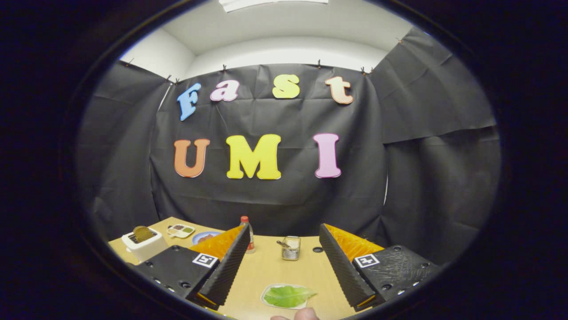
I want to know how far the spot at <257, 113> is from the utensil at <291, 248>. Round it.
36 inches.

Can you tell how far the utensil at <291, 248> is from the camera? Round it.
20 inches.

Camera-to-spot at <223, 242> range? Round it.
4 inches.

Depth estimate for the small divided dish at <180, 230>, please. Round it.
23 inches.

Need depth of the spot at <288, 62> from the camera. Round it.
35 inches.

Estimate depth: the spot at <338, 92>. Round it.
35 inches.

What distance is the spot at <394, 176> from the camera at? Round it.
28 inches.

